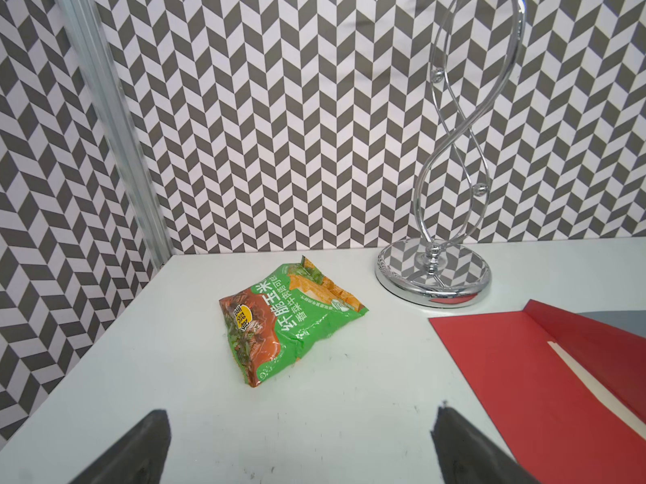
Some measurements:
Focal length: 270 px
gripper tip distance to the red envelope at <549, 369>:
29.9 cm
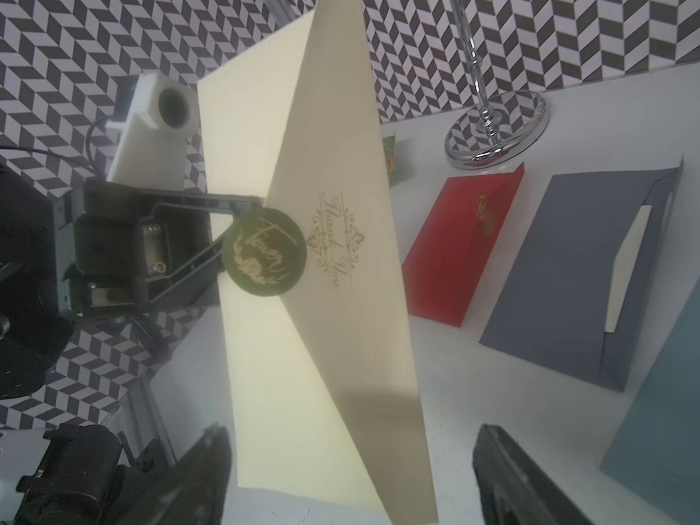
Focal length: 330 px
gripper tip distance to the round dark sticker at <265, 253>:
6.3 cm
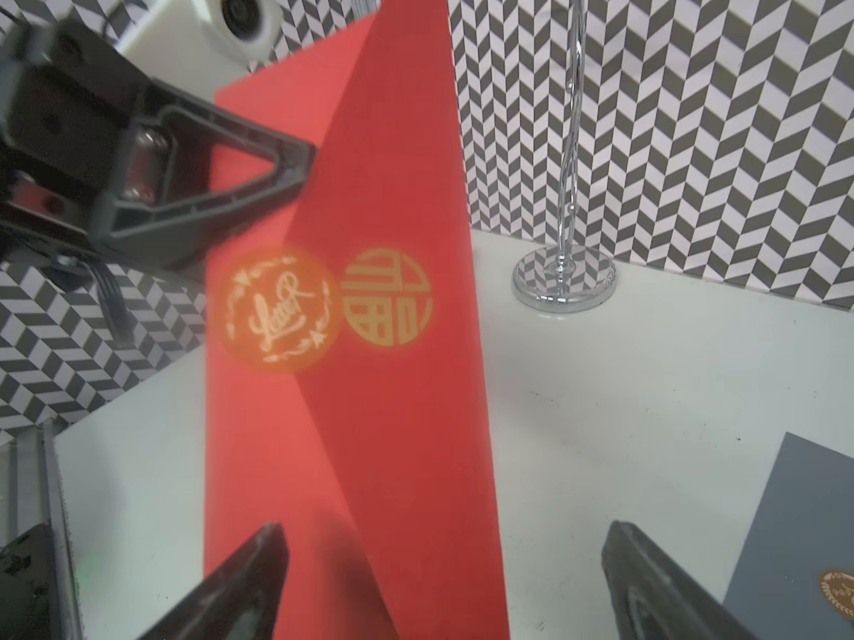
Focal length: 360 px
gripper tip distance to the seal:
7.7 cm
